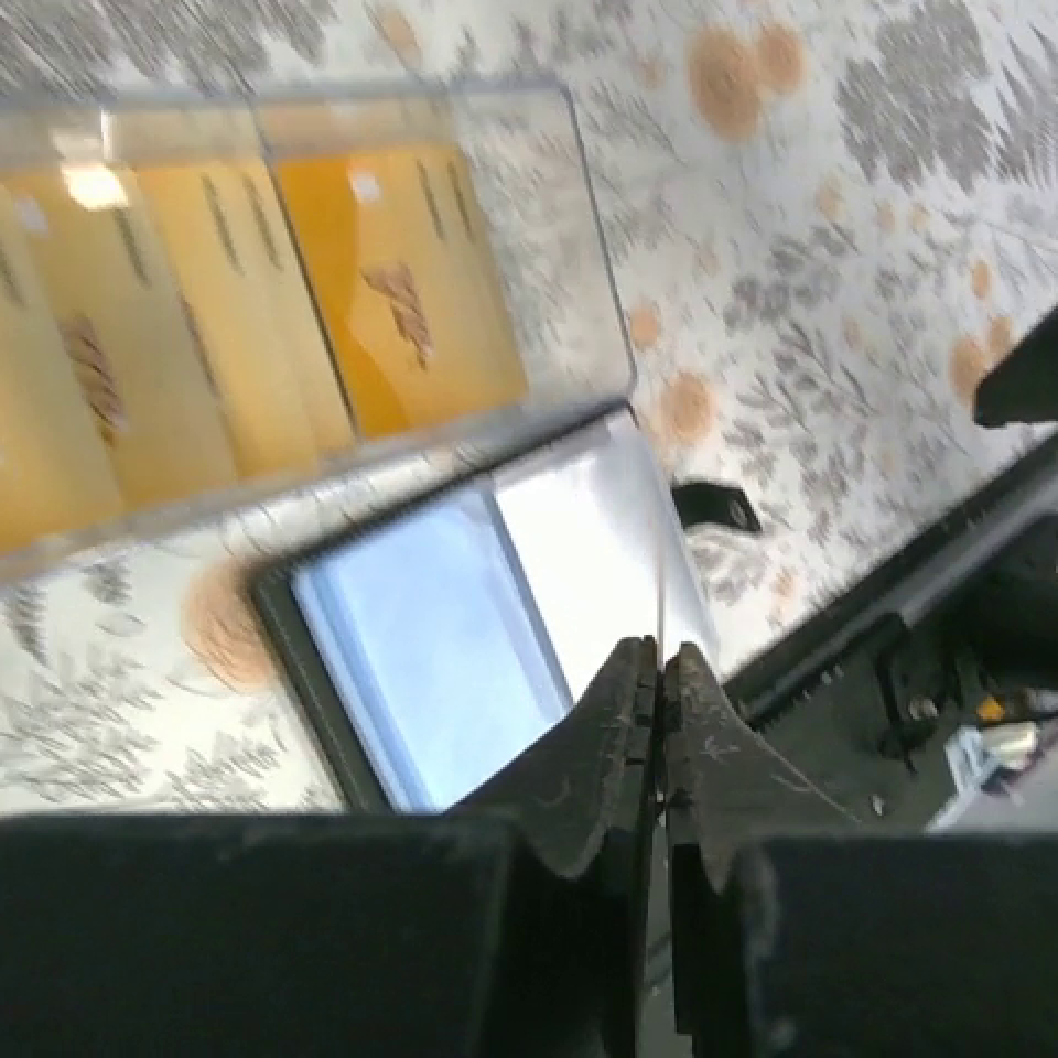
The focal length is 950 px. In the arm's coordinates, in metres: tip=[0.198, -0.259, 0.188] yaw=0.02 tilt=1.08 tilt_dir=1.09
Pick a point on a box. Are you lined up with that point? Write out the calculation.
Box: pixel (117, 318)
Where the gripper would land if lowered straight down: (269, 608)
Error right in the picture ≈ -0.042 m
Error up in the picture ≈ 0.076 m
Picture right, in the arm's axes = (cos(yaw), sin(yaw)) = (cos(0.02), sin(0.02)) = (1.000, 0.020)
Picture up, in the arm's axes = (-sin(yaw), cos(yaw)) = (-0.020, 1.000)
Move = error right * picture right + error up * picture up = -0.042 * (1.000, 0.020) + 0.076 * (-0.020, 1.000) = (-0.044, 0.075) m
Goal = tip + move = (0.198, -0.259) + (-0.044, 0.075) = (0.154, -0.184) m
Distance to move = sqrt((-0.044)^2 + 0.075^2) = 0.087 m
Lined up (within 0.02 m)? 0.087 >= 0.02, so no
